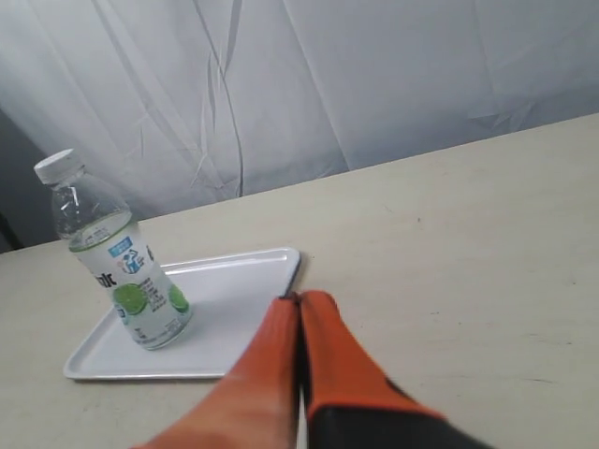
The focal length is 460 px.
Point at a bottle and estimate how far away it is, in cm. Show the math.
Position in the image: (117, 268)
Opposite edges: (49, 156), (174, 338)
Span in pixels = √((174 − 49)² + (338 − 156)²) = 221 px
True span ≈ 22.8 cm
Distance from the camera = focal length × true span / span in pixels = 460 × 22.8 / 221 = 47.5 cm
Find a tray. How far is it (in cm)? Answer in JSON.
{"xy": [233, 305], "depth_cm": 53.4}
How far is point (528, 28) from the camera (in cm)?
60.0
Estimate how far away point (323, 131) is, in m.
0.76
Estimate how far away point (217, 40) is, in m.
0.71
